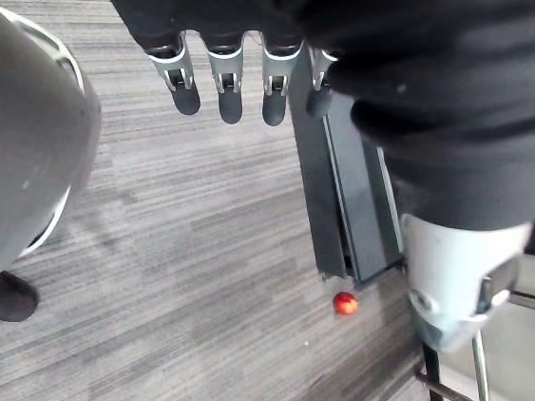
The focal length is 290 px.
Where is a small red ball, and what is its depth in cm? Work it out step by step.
Pixel: (344, 301)
Edge pixels: (334, 303), (357, 303)
Size in the image = 357 - 334 = 23 px
Real size ~ 6.6 cm
Distance = focal length * real size / size in the image = 290 * 6.6 / 23 = 83.2 cm
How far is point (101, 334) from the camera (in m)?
0.568
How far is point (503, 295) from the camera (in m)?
0.096
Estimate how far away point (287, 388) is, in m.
0.749
